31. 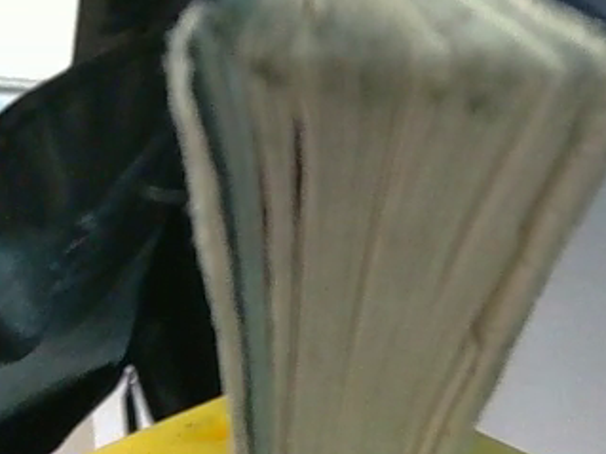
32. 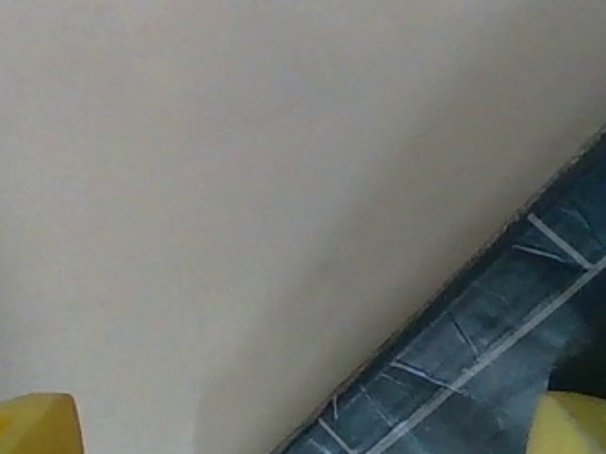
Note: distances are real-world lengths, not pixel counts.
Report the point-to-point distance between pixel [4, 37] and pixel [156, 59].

About 3.5 centimetres, straight-line.

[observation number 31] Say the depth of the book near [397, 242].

It's 4.8 centimetres away.

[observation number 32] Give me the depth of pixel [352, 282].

The camera is 11.3 centimetres from pixel [352, 282].

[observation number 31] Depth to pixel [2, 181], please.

28.9 centimetres, roughly.

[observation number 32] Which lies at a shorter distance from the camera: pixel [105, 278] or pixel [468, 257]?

Pixel [468, 257], by the look of it.

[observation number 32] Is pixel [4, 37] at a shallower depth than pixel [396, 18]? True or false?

false

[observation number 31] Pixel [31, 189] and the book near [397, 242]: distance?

That's roughly 26.8 centimetres.

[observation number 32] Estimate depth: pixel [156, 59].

Maybe 11.3 centimetres.

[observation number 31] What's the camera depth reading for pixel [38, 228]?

Estimated at 29.3 centimetres.

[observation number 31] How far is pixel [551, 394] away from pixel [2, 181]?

Estimated: 22.1 centimetres.

